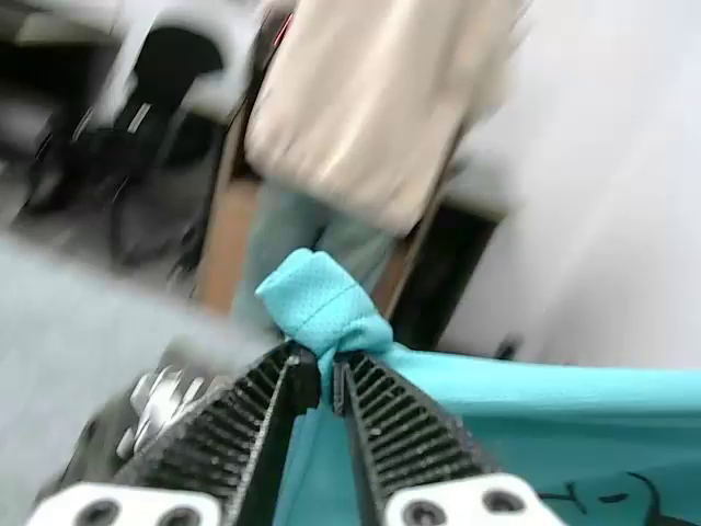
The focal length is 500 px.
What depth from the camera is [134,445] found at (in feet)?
1.218

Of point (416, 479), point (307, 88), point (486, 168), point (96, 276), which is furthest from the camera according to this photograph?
point (486, 168)

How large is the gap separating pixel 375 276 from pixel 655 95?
3.431 ft

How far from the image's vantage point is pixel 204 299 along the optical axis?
134.5 cm

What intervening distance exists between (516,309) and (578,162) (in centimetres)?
54.4

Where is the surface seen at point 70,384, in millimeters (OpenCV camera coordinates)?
(-251, 118, 468)

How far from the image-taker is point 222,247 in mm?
1267

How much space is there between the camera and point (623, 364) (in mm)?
1320

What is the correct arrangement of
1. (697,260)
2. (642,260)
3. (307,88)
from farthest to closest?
(642,260)
(697,260)
(307,88)

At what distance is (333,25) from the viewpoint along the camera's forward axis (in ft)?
2.908

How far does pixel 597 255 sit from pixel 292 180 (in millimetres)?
1079

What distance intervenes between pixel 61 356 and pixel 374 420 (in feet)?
1.598

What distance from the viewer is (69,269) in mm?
603

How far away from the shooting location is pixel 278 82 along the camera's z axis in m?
0.921

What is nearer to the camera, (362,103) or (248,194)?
(362,103)

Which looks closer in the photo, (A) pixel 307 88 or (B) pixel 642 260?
(A) pixel 307 88

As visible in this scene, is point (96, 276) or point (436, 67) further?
point (436, 67)

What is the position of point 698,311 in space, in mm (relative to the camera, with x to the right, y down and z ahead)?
(818, 122, 1135)

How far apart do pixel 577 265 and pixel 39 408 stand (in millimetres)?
1600

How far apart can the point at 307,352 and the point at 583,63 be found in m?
1.718

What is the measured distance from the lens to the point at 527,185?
5.542 ft

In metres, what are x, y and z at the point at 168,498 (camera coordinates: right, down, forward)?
(-0.024, 0.034, 0.072)

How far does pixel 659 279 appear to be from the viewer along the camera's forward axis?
128.1cm
